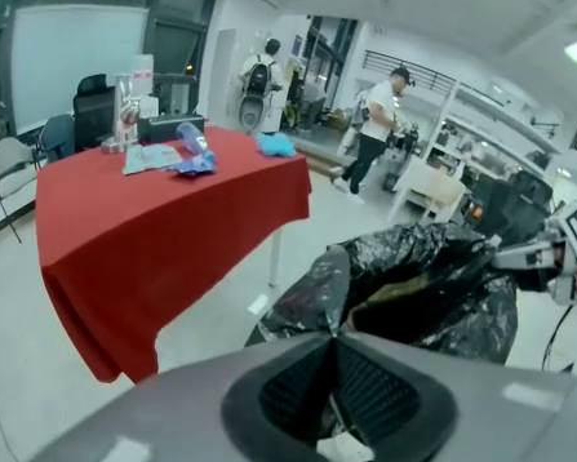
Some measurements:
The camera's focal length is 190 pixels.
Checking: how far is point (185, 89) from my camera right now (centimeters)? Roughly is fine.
272 centimeters, roughly.
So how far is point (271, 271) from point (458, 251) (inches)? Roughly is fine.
Around 38 inches.
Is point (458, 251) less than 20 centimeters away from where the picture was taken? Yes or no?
No.
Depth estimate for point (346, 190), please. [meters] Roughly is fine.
It's about 2.57 meters away.
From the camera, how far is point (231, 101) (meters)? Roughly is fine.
Depth: 2.63 meters.
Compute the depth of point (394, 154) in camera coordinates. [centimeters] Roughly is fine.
Looks like 398 centimeters.
